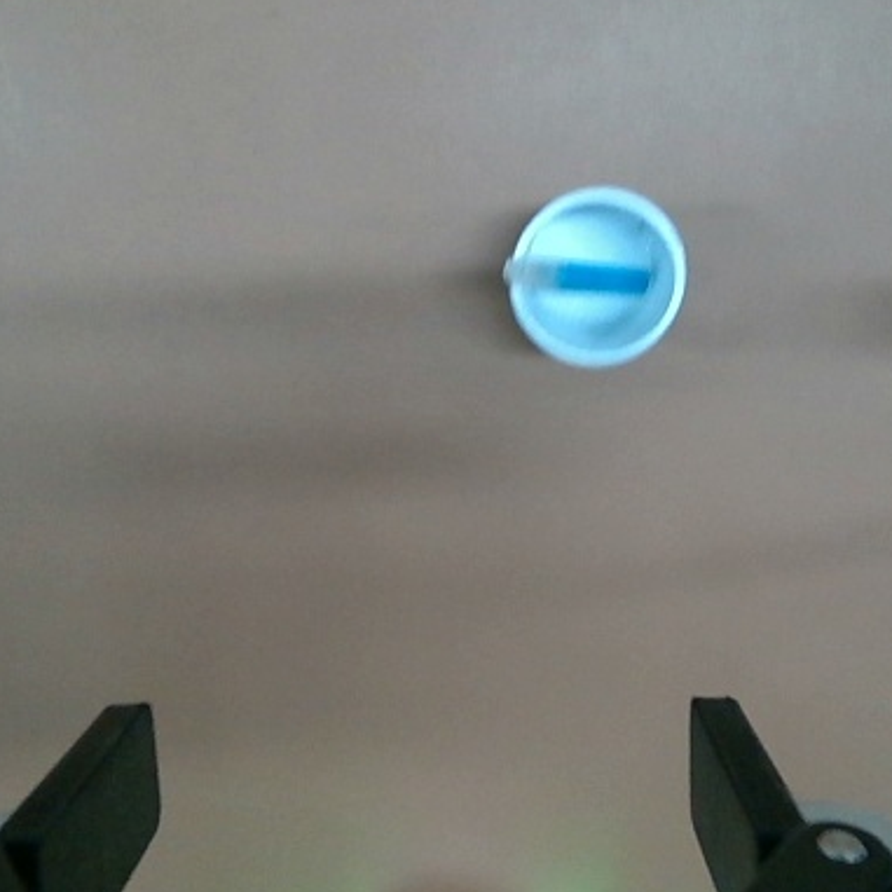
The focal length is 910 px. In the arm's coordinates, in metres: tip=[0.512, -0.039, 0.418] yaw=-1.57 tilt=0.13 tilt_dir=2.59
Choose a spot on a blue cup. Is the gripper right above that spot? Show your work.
Blue cup: at (595, 326)
Going straight down, the gripper lands at: (505, 327)
Gap right in the image ≈ 0.055 m
Gap up in the image ≈ 0.004 m
Image right, in the arm's axes = (cos(yaw), sin(yaw)) = (cos(-1.57), sin(-1.57)) = (0.001, -1.000)
Image up, in the arm's axes = (-sin(yaw), cos(yaw)) = (1.000, 0.001)
Move = gap right × image right + gap up × image up = 0.055 × (0.001, -1.000) + 0.004 × (1.000, 0.001) = (0.004, -0.055) m
Target = tip + move = (0.512, -0.039) + (0.004, -0.055) = (0.516, -0.094) m
Distance to move = √(0.004² + (-0.055)²) = 0.055 m
Lined up (within 0.02 m)? 0.055 ≥ 0.02, so no
